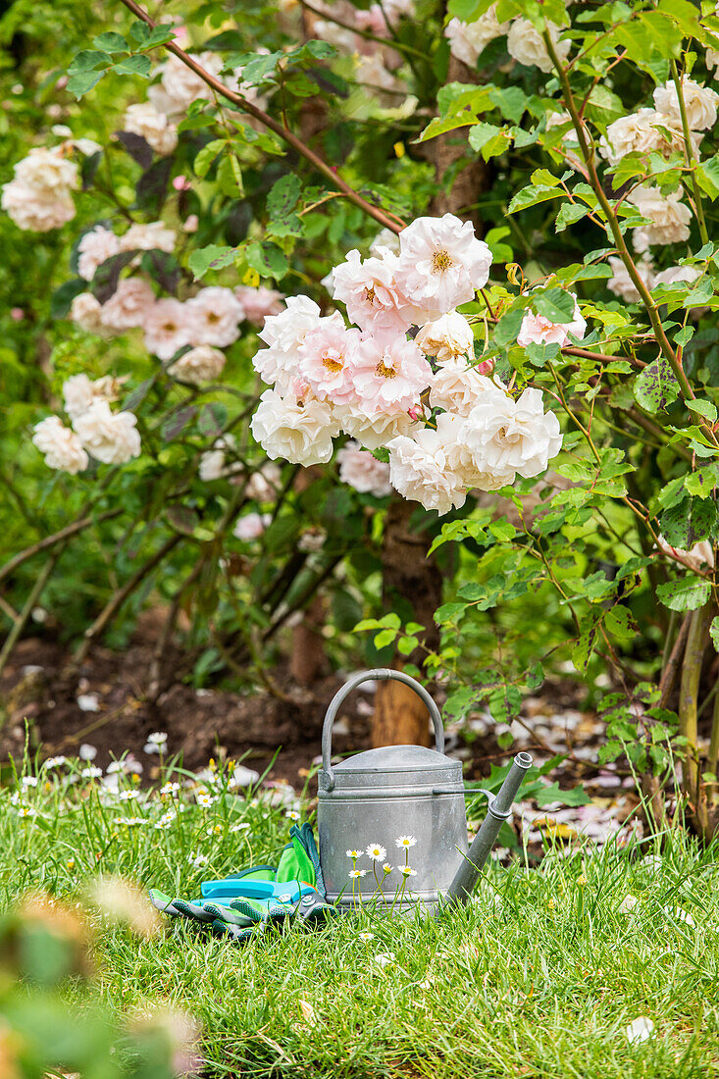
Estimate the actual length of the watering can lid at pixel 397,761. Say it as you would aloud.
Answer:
seventeen centimetres
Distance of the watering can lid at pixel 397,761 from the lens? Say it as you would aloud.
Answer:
one hundred ninety-six centimetres
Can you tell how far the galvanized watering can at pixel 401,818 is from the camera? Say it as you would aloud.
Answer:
one hundred ninety-four centimetres
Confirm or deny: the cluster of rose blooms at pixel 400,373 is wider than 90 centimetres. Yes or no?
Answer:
no
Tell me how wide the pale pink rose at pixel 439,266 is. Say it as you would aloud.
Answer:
ten centimetres
